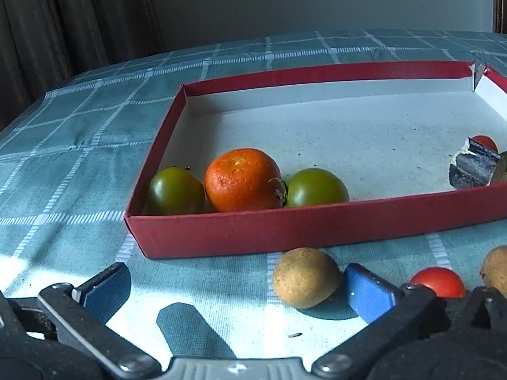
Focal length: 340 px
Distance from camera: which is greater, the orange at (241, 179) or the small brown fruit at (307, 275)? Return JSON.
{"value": "orange"}
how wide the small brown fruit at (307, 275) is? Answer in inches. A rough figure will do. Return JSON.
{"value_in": 1}
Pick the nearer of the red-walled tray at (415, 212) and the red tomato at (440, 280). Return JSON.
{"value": "red tomato"}
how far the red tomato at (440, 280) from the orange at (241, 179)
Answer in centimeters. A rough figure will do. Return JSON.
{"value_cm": 11}
